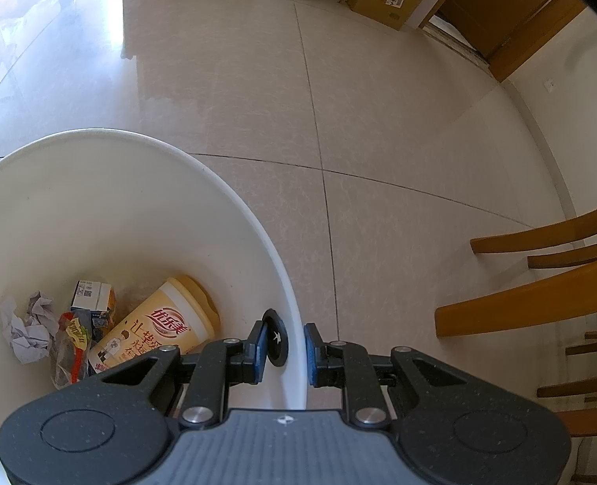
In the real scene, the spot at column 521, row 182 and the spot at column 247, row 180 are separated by 1115 millimeters, point to point.
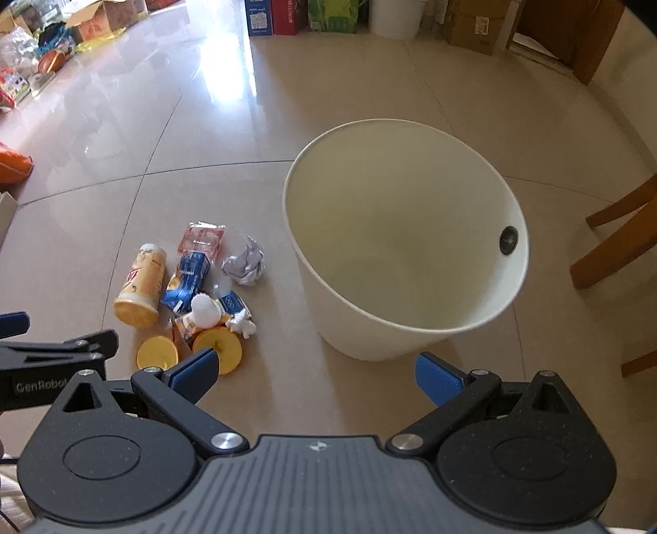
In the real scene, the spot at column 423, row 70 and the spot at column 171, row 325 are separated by 1040 millimeters, point to point.
